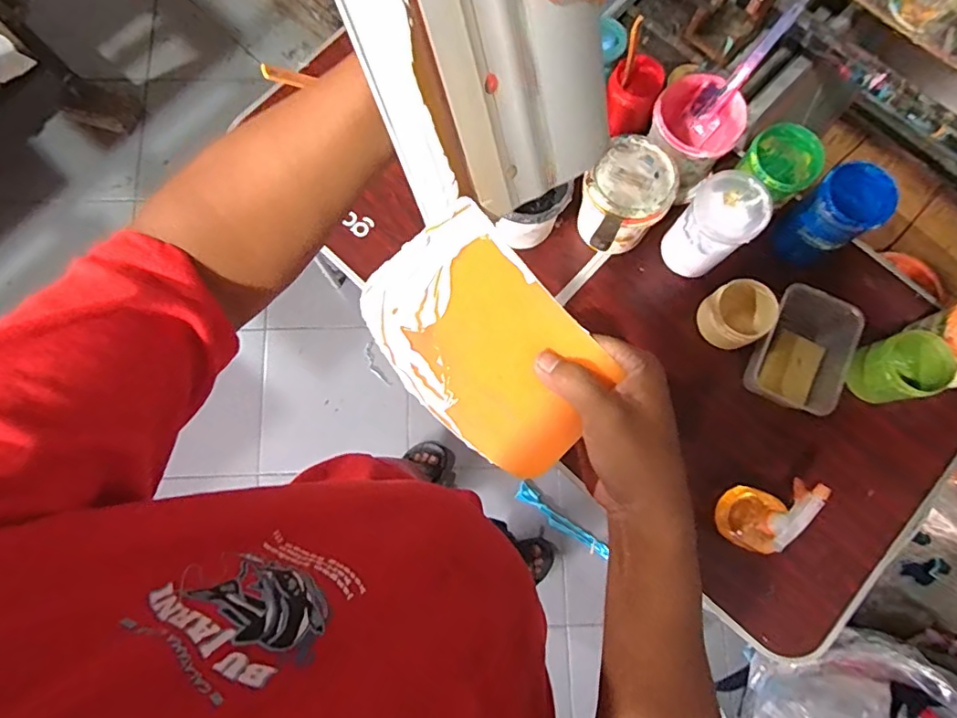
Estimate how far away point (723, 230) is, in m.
0.745
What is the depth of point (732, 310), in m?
0.770
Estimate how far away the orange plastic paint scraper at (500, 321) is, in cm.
30.6
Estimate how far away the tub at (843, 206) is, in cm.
79.4
